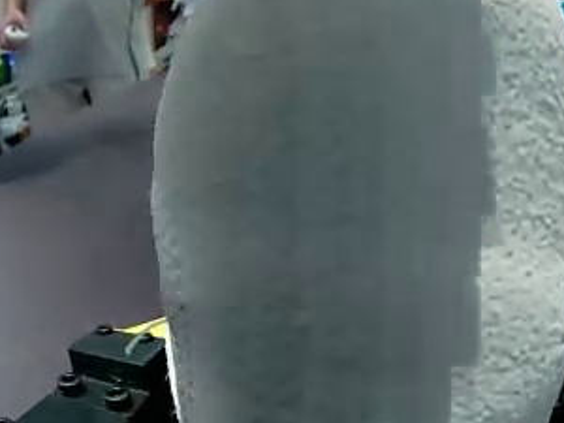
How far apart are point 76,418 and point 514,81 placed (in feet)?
0.308

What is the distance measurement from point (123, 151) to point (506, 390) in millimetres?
373

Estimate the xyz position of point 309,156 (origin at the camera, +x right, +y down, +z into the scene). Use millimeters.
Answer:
(3, -7, 50)

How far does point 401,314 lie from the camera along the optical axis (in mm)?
48

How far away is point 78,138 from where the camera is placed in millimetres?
422

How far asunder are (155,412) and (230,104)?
66 mm

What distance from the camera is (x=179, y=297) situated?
6.3 cm

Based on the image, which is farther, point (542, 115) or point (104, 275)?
point (104, 275)

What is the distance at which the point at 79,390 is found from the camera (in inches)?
2.81

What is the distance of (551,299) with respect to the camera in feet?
0.160

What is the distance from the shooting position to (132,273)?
188 millimetres

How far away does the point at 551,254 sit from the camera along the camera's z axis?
4.9cm

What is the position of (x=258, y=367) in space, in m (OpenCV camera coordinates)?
(-0.004, 0.023, 0.055)

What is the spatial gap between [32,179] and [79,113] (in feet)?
0.875

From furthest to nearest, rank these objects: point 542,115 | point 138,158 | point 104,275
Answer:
point 138,158, point 104,275, point 542,115

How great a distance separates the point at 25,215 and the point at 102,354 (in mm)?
230

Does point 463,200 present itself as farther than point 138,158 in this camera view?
No

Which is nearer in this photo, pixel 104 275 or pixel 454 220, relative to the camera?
pixel 454 220

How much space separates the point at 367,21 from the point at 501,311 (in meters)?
0.044

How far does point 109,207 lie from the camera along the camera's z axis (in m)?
0.256

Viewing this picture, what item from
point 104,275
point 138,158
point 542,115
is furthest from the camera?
point 138,158

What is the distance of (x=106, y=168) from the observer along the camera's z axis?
32.4 cm

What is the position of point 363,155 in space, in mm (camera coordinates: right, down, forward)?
(10, -7, 48)
